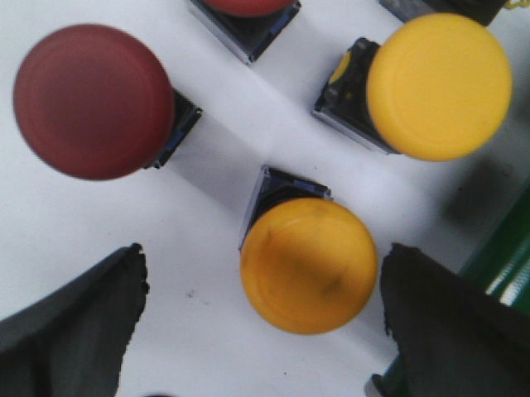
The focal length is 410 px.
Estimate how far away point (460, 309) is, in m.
0.079
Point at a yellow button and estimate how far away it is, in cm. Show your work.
Pixel: (310, 255)
Edges: (241, 266), (377, 266)
Span in the image = 377 - 241 = 136 px
True span ≈ 3.8 cm
Depth = focal length * true span / span in the image = 410 * 3.8 / 136 = 11.5 cm
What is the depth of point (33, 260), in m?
0.181
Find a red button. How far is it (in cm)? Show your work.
Pixel: (94, 101)
Edges: (14, 102), (173, 102)
Span in the image = 173 - 14 = 159 px
True span ≈ 3.8 cm
Depth = focal length * true span / span in the image = 410 * 3.8 / 159 = 9.8 cm
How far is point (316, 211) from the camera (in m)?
0.112
